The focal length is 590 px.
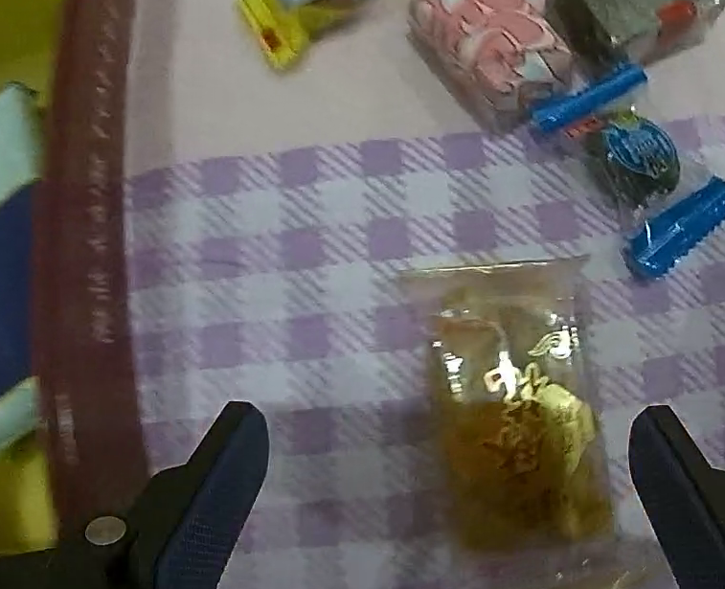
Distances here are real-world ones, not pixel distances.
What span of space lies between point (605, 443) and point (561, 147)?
8.7 centimetres

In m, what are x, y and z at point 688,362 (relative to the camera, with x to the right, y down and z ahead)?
(0.091, 0.021, 0.148)

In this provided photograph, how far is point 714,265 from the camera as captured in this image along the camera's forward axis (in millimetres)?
152

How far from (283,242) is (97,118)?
0.225ft

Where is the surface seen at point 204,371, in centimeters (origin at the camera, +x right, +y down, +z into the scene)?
(-4.4, 2.1, 15.7)

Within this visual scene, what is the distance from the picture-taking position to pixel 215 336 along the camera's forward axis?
0.159m

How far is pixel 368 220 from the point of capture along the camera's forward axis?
16.4cm

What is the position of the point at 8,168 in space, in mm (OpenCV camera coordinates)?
(-114, -37, 160)

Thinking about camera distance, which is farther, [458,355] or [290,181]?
[290,181]

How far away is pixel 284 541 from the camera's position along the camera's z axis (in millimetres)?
145

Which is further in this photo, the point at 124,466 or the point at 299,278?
the point at 299,278

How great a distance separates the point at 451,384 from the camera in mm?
140

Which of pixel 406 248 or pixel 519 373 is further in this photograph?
pixel 406 248

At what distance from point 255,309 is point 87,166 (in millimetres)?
62

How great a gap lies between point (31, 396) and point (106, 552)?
93mm

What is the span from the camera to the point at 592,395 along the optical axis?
14.9cm

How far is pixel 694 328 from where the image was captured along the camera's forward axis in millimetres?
150

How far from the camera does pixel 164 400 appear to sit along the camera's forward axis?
15.6 cm

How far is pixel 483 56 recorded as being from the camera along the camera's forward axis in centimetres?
15.4

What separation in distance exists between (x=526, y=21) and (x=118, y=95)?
130mm

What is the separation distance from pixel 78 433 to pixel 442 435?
8.7 centimetres
